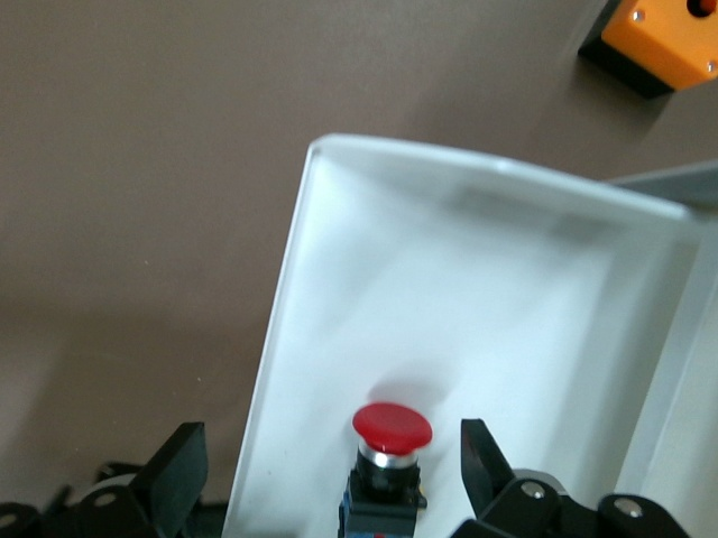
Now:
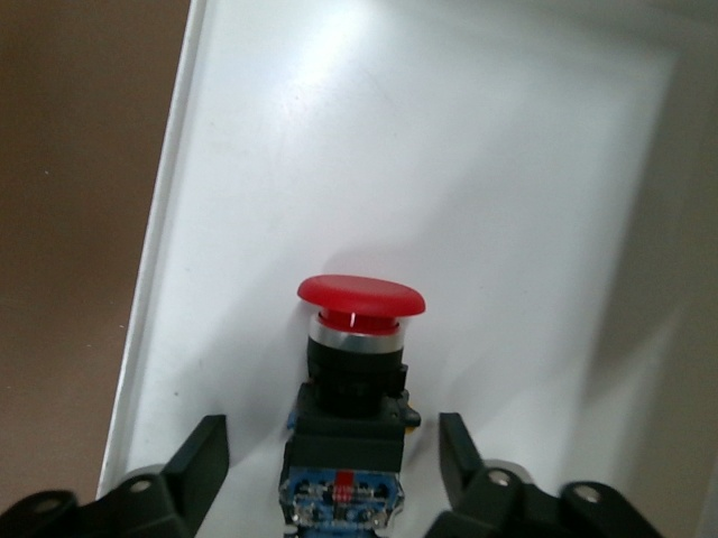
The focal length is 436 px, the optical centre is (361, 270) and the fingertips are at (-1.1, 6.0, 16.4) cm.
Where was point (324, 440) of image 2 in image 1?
[367, 517]
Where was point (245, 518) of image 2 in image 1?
out of view
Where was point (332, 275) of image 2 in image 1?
[374, 405]
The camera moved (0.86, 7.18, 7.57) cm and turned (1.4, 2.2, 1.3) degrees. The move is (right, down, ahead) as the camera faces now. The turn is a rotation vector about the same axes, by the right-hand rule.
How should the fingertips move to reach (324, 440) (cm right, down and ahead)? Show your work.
Same point in image 1: (367, 517)
Lens distortion: small
Corrected for the turn = (367, 517) rotated by (-1.4, -2.2, -1.3) degrees = (356, 531)
Parallax in y = 531 - 440 = 91 px
Pixels from centre = 531 - 270 = 261 px
Depth = (focal length · move down - pixels from centre · move ahead) / parallax = (436 · 7.18 - 261 · 7.57) / 91 = (3130.48 - 1975.77) / 91 = 1154.71 / 91 = 12.7 cm
Right of the camera = (x - centre x) · depth / focal length = (324 - 361) · 12.7 / 436 = -1.1 cm
Down from the camera = (y - centre y) · depth / focal length = (440 - 270) · 12.7 / 436 = 5.0 cm
Offset = (right, down, depth) - fingertips = (-1.1, 5.0, 12.7) - (-1.1, 6.0, 16.4) = (0.0, -1.0, -3.7) cm
Between the fingers? maybe
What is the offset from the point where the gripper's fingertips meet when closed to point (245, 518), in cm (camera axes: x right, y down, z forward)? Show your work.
Same point in image 1: out of view, so can't triangulate
Depth by eye ≈ 15.7 cm
Right of the camera = (x - centre x) · depth / focal length = (245 - 361) · 15.7 / 436 = -4.2 cm
Down from the camera = (y - centre y) · depth / focal length = (518 - 270) · 15.7 / 436 = 8.9 cm
Offset = (right, down, depth) - fingertips = (-4.2, 8.9, 15.7) - (-1.1, 6.0, 16.4) = (-3.1, 2.9, -0.7) cm
Between the fingers? no
